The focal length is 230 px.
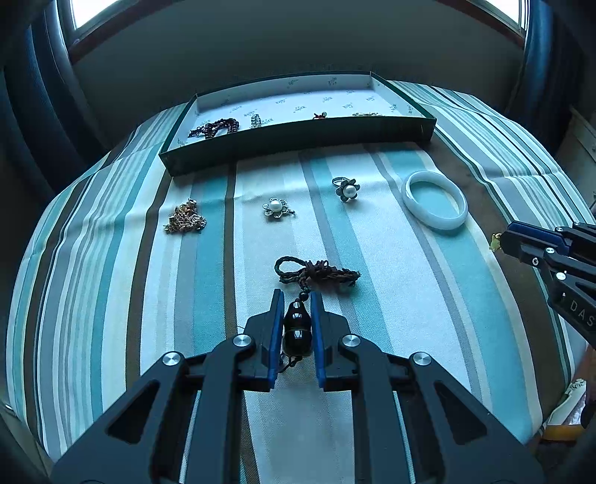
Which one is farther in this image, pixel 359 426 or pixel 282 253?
pixel 282 253

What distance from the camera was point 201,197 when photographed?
21.2 centimetres

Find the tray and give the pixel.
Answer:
(298, 136)

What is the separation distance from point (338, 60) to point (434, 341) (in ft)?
2.73

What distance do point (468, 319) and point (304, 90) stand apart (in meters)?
0.42

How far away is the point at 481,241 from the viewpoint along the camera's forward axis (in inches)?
6.25

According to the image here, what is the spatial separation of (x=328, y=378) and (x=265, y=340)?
0.092ft

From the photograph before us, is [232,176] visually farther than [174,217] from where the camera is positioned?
Yes

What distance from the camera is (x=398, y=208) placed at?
0.19 metres

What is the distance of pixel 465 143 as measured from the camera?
248 millimetres

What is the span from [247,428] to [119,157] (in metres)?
0.52

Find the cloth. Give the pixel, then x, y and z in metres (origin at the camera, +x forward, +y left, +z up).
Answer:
(391, 335), at (0.129, -0.060, -0.060)

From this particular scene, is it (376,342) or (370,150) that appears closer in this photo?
(376,342)

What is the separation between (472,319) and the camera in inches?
4.90

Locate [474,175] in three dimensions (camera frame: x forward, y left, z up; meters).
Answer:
(0.206, -0.212, 0.078)

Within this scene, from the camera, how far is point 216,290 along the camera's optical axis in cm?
15.5

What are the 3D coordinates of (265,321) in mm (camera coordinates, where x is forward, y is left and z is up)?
(92, 13, -34)

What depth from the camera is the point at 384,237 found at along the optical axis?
0.17 meters

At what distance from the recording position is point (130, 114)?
58.4cm
